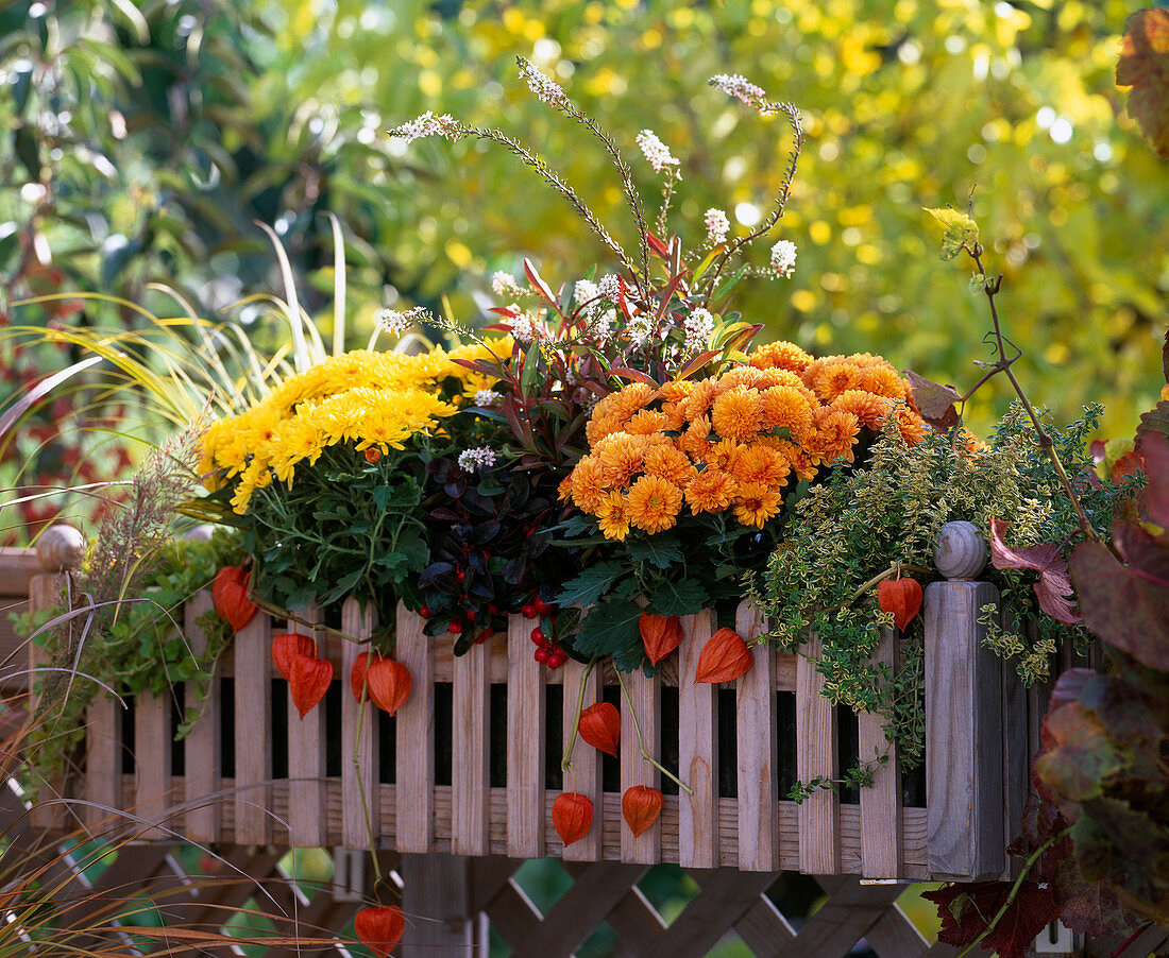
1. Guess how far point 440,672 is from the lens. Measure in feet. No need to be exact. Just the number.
5
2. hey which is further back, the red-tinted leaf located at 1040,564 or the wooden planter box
wooden planter box
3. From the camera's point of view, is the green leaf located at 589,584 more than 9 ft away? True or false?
false
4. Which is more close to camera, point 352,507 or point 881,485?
point 881,485
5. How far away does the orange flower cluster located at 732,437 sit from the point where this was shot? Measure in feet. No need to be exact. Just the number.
4
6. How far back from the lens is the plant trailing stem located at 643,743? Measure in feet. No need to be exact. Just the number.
5
